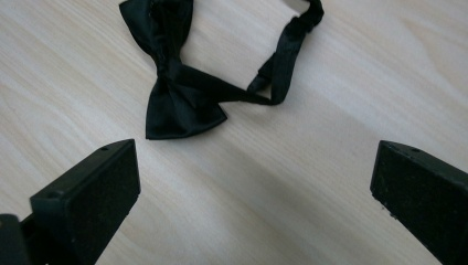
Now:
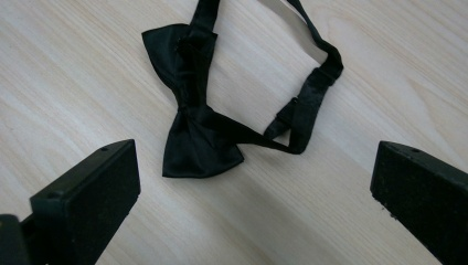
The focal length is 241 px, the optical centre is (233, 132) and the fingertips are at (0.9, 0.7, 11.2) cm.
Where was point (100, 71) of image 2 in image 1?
[87, 48]
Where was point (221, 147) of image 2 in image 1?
[202, 107]
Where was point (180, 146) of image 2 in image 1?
[161, 109]
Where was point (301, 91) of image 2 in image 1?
[279, 41]
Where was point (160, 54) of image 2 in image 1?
[138, 23]
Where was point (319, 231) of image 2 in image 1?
[310, 186]
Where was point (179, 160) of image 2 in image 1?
[161, 122]
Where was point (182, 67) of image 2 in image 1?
[157, 31]
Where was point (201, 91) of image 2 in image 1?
[173, 49]
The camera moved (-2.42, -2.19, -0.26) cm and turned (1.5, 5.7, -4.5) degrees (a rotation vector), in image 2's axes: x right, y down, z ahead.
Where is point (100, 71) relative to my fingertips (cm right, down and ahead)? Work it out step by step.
Same point in image 1: (87, 48)
Lens distortion: small
Without the rotation = (87, 48) rotated by (-1.5, -5.7, 4.5) degrees = (61, 37)
Disparity in x = 61 − 100 = -39 px
Pixels from centre = 61 − 233 = -172 px
Depth = (focal length × move right − pixels from centre × move ahead) / disparity = (241 × (-2.42) − (-172) × (-0.26)) / (-39) = (-583.22 − 44.72) / (-39) = -627.94 / (-39) = 16.1 cm
Right of the camera = (x − centre x) × depth / focal length = (100 − 233) × 16.1 / 241 = -8.9 cm
Down from the camera = (y − centre y) × depth / focal length = (71 − 132) × 16.1 / 241 = -4.1 cm
From the fingertips = (right, down, depth) − fingertips = (-8.9, -4.1, 16.1) − (0.9, 0.7, 11.2) = (-9.8, -4.8, 4.9) cm
Between the fingers? no
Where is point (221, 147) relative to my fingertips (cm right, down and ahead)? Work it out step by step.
Same point in image 1: (202, 107)
Lens distortion: small
Without the rotation = (202, 107) rotated by (-1.5, -5.7, 4.5) degrees = (179, 110)
Disparity in x = 179 − 221 = -42 px
Pixels from centre = 179 − 233 = -54 px
Depth = (focal length × move right − pixels from centre × move ahead) / disparity = (241 × (-2.42) − (-54) × (-0.26)) / (-42) = (-583.22 − 14.04) / (-42) = -597.26 / (-42) = 14.2 cm
Right of the camera = (x − centre x) × depth / focal length = (221 − 233) × 14.2 / 241 = -0.7 cm
Down from the camera = (y − centre y) × depth / focal length = (147 − 132) × 14.2 / 241 = 0.9 cm
From the fingertips = (right, down, depth) − fingertips = (-0.7, 0.9, 14.2) − (0.9, 0.7, 11.2) = (-1.6, 0.2, 3.0) cm
Between the fingers? no
